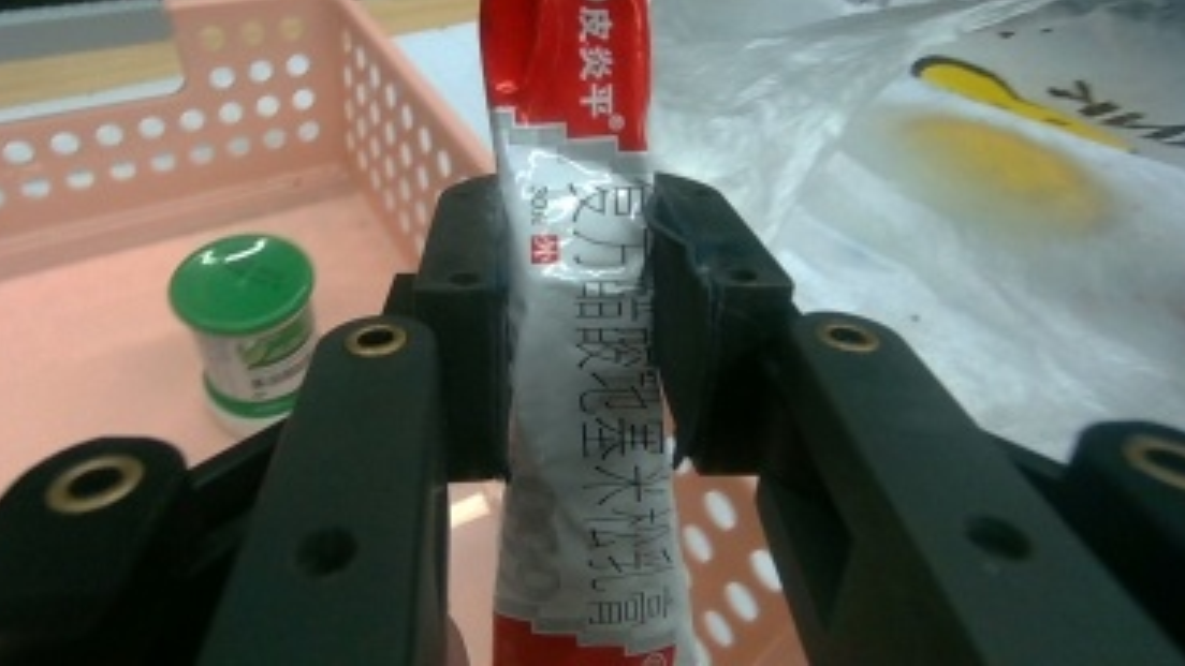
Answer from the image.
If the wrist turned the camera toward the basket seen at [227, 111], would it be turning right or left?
Left.
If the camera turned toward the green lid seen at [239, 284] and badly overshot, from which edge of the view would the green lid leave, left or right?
Right.
